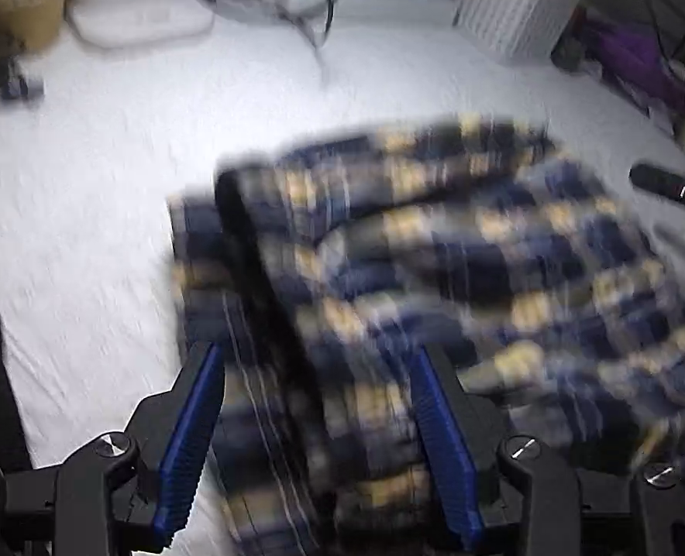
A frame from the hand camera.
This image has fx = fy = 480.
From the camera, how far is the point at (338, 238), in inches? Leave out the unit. 6.4
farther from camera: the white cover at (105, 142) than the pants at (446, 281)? yes
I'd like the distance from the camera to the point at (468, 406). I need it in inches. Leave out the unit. 3.8
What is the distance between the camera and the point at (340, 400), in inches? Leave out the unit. 5.0
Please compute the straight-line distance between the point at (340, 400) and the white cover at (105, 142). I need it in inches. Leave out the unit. 7.4
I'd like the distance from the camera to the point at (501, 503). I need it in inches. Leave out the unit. 2.8
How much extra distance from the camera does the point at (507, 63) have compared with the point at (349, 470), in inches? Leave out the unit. 11.9
